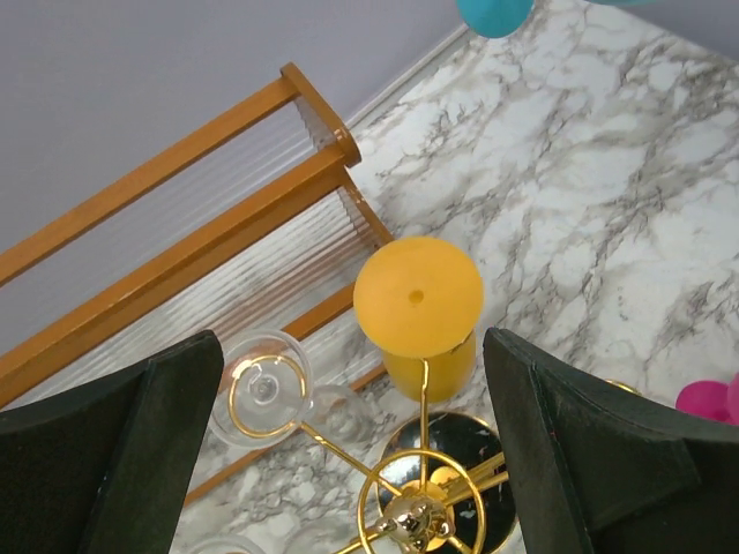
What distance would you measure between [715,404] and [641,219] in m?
0.23

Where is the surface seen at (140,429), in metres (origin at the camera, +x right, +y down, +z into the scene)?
(-0.050, 0.031, 0.095)

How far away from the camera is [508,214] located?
60.5cm

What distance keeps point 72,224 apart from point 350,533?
1.363 ft

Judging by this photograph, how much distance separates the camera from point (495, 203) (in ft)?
2.01

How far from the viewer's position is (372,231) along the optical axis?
17.76 inches

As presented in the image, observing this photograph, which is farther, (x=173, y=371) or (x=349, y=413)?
(x=349, y=413)

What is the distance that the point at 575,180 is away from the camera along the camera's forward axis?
604 millimetres

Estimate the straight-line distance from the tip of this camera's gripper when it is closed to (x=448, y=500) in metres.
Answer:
0.13

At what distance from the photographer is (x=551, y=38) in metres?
0.70

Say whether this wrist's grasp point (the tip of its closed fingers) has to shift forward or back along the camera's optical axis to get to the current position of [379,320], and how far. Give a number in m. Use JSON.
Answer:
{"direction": "forward", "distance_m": 0.111}

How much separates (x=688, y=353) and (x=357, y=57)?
0.58 m

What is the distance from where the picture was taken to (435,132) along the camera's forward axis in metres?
0.68

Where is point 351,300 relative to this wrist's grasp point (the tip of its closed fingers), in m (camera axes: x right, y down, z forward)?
(-0.014, -0.002, 0.282)

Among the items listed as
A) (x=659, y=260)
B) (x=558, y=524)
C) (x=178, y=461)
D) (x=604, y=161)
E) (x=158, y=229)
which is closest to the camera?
(x=558, y=524)

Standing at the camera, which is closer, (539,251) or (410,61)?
(539,251)

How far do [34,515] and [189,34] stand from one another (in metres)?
0.53

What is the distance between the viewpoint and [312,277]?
625mm

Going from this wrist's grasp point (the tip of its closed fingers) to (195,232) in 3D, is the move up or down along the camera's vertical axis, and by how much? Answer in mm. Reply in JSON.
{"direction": "up", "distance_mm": 55}

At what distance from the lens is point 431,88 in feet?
2.33

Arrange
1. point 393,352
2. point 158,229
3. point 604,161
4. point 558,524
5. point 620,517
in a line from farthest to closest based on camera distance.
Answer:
point 604,161 → point 158,229 → point 393,352 → point 558,524 → point 620,517

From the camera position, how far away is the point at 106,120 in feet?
1.58

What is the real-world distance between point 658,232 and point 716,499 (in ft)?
1.97

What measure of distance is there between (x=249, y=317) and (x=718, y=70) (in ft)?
2.41

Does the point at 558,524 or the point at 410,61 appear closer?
the point at 558,524

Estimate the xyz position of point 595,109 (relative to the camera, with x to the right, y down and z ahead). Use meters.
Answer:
(0.315, -0.248, 0.639)

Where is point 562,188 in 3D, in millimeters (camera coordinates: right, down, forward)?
(253, -126, 604)
